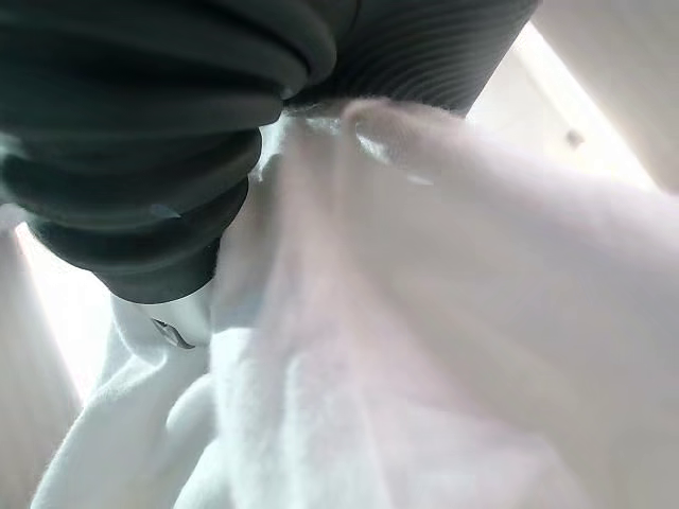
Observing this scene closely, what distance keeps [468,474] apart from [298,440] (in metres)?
0.041

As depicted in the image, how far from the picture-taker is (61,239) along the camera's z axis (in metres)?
0.061

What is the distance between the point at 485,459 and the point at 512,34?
96 millimetres

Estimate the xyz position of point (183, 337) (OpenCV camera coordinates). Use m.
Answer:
(-0.037, 0.018, 0.089)

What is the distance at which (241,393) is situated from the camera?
0.252 ft

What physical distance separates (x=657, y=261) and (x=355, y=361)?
0.091 meters

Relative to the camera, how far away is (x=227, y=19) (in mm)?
40

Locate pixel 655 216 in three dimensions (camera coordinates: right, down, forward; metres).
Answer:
(0.095, -0.015, 0.096)

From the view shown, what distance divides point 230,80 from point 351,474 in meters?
0.079

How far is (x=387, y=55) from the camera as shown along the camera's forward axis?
7.0cm

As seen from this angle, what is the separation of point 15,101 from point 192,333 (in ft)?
0.203

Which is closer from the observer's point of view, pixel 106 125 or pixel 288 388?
pixel 106 125

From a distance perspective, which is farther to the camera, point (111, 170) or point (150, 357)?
point (150, 357)

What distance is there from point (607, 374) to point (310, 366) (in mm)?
85

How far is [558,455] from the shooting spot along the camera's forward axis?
0.279 ft

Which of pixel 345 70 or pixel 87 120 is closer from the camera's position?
pixel 87 120

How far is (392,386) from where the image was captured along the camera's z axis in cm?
8.5

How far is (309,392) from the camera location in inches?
3.02

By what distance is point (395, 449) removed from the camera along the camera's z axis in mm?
75

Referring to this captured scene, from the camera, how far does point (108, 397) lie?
0.087 metres

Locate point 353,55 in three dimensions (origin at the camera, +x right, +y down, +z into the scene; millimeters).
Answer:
(6, -45, 71)
